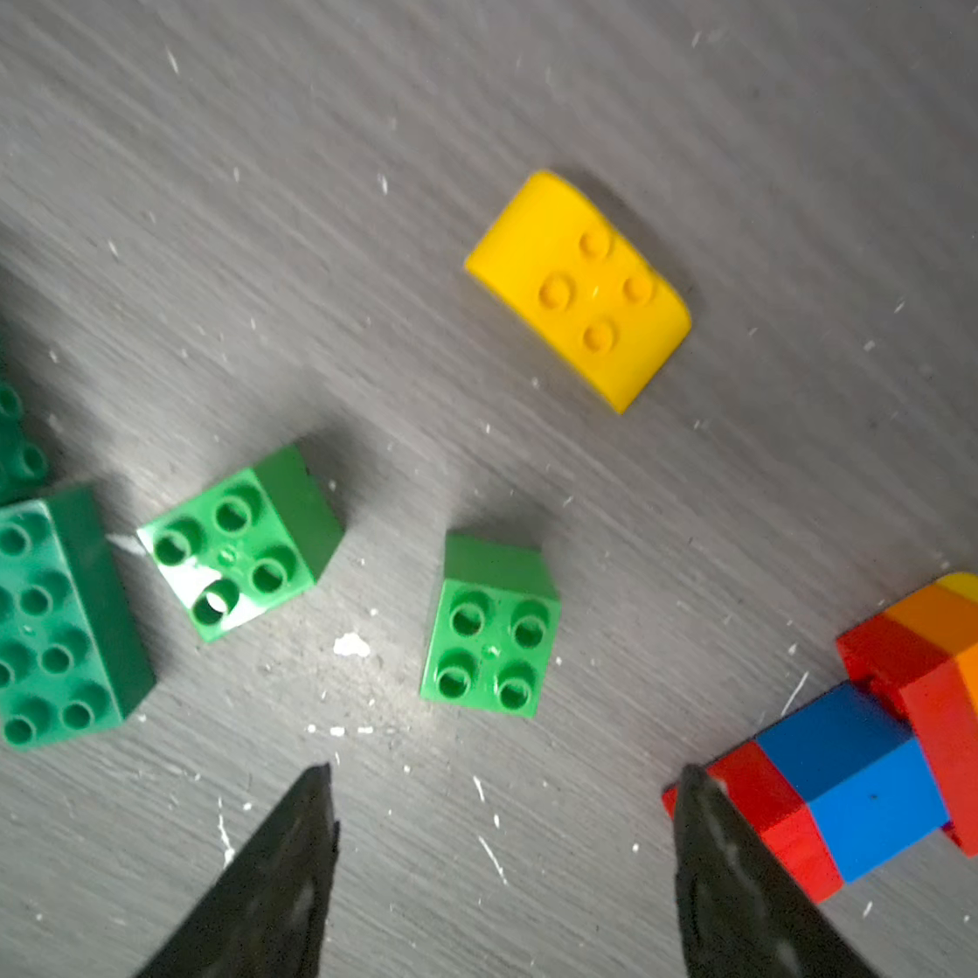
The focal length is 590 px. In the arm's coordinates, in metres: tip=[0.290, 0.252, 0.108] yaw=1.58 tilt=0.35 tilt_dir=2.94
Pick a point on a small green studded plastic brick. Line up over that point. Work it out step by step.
Small green studded plastic brick: at (501, 612)
Spot straight below the gripper: (505, 642)
Error right in the picture ~ -0.001 m
Error up in the picture ~ 0.007 m
Picture right, in the arm's axes = (cos(yaw), sin(yaw)) = (cos(1.58), sin(1.58)) = (-0.009, 1.000)
Picture up, in the arm's axes = (-sin(yaw), cos(yaw)) = (-1.000, -0.009)
Move = error right * picture right + error up * picture up = -0.001 * (-0.009, 1.000) + 0.007 * (-1.000, -0.009) = (-0.007, -0.001) m
Target = tip + move = (0.290, 0.252) + (-0.007, -0.001) = (0.283, 0.251) m
Length of the move = sqrt((-0.007)**2 + (-0.001)**2) = 0.007 m
Lined up before the move (within 0.02 m)? 0.007 < 0.02, so yes
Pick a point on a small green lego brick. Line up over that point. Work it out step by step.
Small green lego brick: at (244, 546)
Spot straight below the gripper: (505, 642)
Error right in the picture ~ -0.066 m
Error up in the picture ~ 0.024 m
Picture right, in the arm's axes = (cos(yaw), sin(yaw)) = (cos(1.58), sin(1.58)) = (-0.009, 1.000)
Picture up, in the arm's axes = (-sin(yaw), cos(yaw)) = (-1.000, -0.009)
Move = error right * picture right + error up * picture up = -0.066 * (-0.009, 1.000) + 0.024 * (-1.000, -0.009) = (-0.023, -0.066) m
Target = tip + move = (0.290, 0.252) + (-0.023, -0.066) = (0.267, 0.186) m
Length of the move = sqrt((-0.023)**2 + (-0.066)**2) = 0.070 m
Lined up before the move (within 0.02 m)? 0.070 >= 0.02, so no
